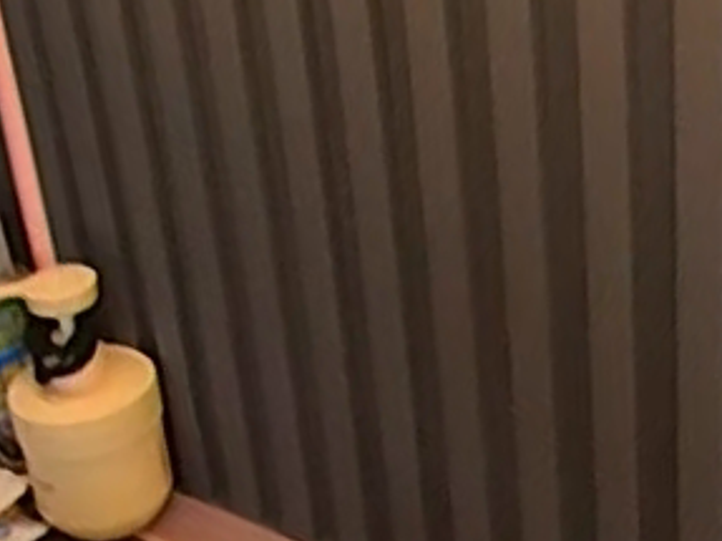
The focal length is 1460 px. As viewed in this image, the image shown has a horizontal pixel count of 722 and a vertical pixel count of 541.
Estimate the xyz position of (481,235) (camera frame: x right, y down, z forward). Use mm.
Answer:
(47, -14, 589)

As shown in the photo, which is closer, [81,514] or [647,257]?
[647,257]

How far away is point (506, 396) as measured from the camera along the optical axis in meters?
0.615

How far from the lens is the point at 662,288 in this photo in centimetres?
54.1

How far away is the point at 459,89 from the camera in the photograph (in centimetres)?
56.7

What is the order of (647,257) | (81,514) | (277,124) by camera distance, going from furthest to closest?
(81,514), (277,124), (647,257)

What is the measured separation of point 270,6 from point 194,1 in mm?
45

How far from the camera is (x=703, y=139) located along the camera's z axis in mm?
509

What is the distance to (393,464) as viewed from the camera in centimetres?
67.9

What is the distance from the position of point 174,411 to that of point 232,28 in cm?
22.5

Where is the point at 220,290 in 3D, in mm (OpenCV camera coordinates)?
(-69, 10, 715)

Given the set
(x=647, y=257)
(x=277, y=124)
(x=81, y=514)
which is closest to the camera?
(x=647, y=257)

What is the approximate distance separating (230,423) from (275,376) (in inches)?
2.06

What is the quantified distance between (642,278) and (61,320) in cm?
30.5

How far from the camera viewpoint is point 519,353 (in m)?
0.602

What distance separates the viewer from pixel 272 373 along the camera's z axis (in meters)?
0.706

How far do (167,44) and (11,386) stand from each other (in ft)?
0.676

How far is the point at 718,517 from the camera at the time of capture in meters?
0.570

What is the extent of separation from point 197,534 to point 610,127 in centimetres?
35.2

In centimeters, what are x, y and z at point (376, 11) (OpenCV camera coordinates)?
(0.5, -10.0, 57.6)

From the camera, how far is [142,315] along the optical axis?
2.494 feet

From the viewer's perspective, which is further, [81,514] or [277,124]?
[81,514]
